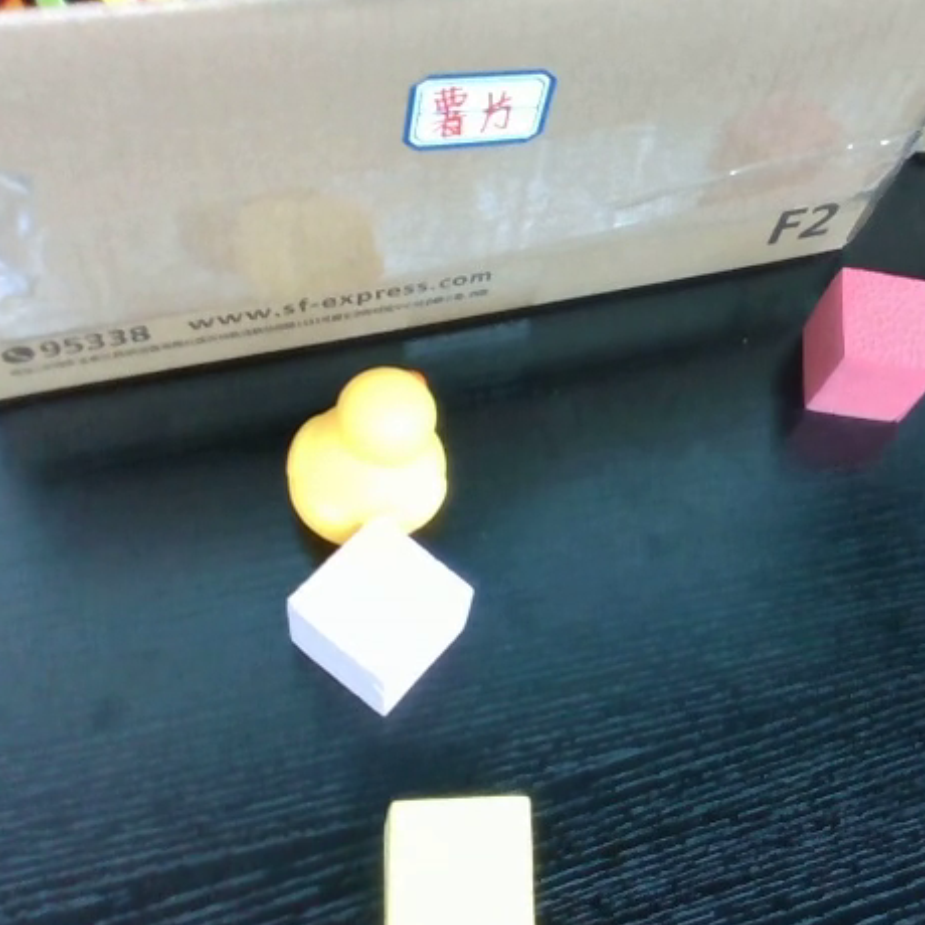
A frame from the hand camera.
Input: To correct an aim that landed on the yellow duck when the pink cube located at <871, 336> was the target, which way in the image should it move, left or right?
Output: Right.
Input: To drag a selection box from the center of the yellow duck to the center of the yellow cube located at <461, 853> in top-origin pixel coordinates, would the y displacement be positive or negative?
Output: Positive.
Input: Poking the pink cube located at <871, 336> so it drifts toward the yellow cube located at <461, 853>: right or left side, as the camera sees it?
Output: Right.
